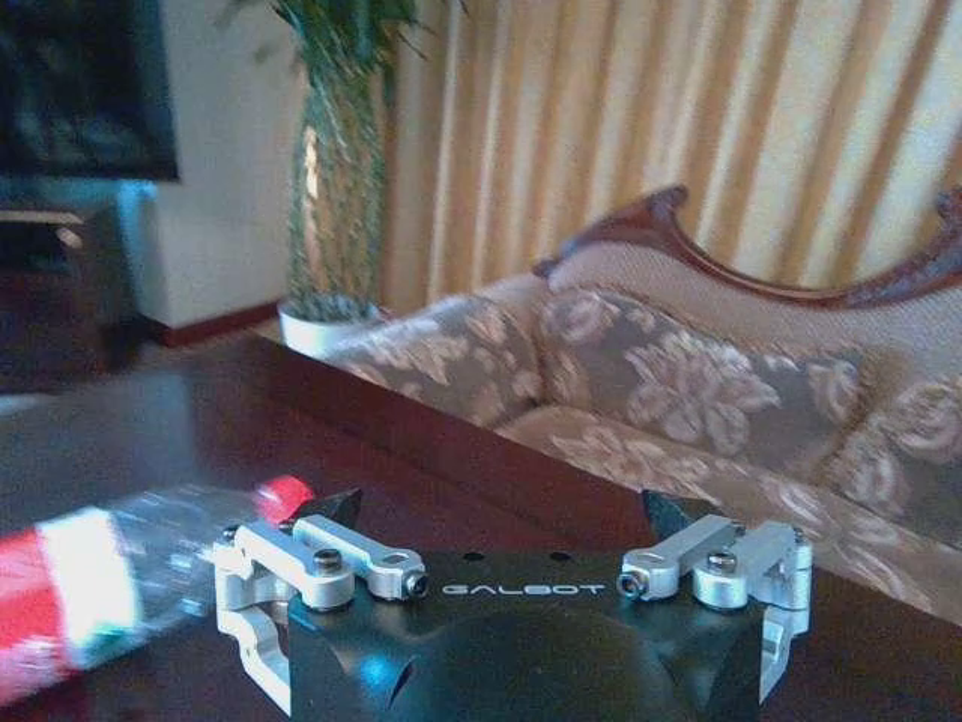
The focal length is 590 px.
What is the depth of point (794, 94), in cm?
167.1
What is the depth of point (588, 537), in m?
0.360
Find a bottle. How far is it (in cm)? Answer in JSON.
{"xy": [122, 578], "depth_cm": 24.1}
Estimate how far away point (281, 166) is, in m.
2.574
